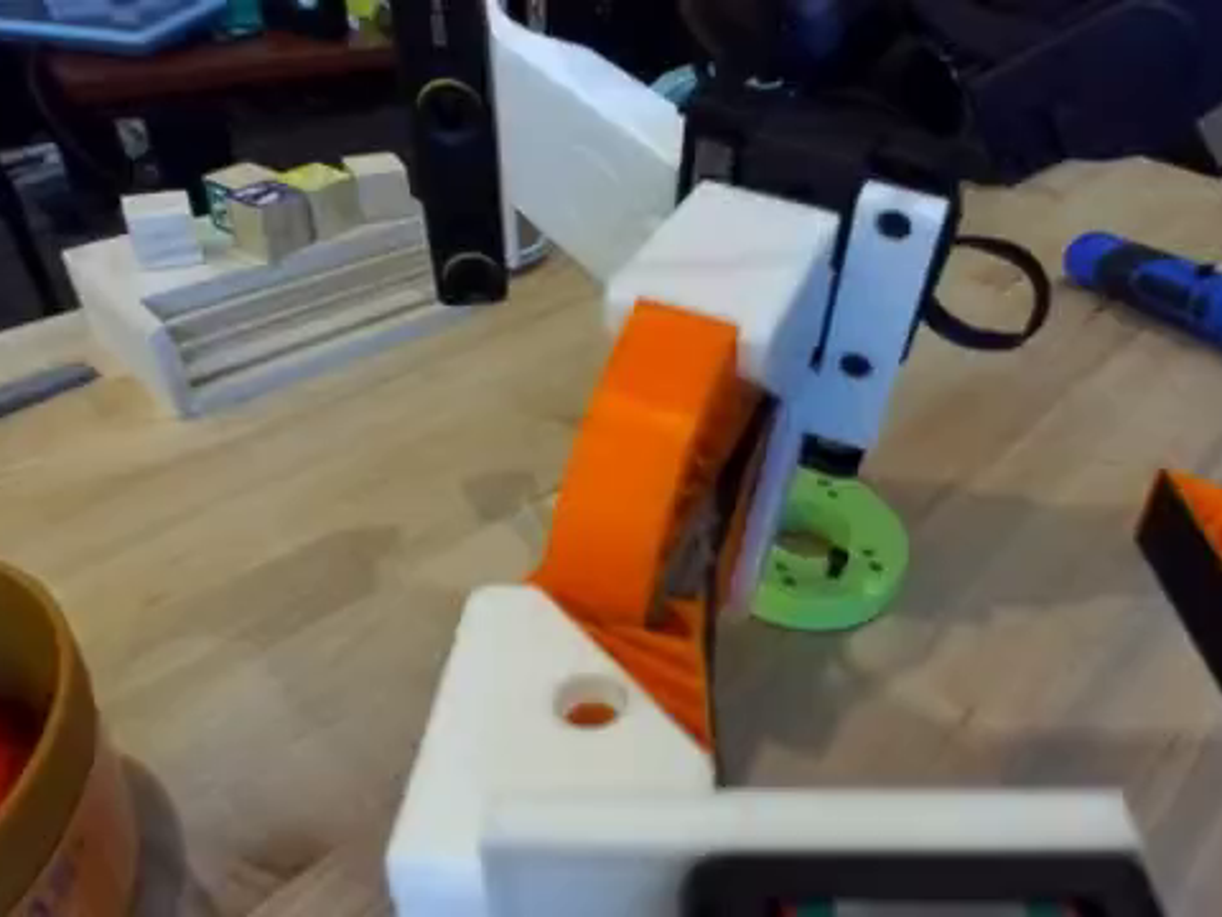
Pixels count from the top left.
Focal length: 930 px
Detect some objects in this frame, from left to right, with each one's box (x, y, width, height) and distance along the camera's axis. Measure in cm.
- small wooden block: [122, 191, 82, 79]; 47.0 cm
- small wooden block: [204, 163, 76, 71]; 50.0 cm
- small wooden block: [229, 181, 84, 81]; 48.6 cm
- small wooden block: [283, 163, 81, 76]; 51.5 cm
- small wooden block: [344, 153, 74, 69]; 53.5 cm
- green ring: [751, 469, 158, 163]; 37.5 cm

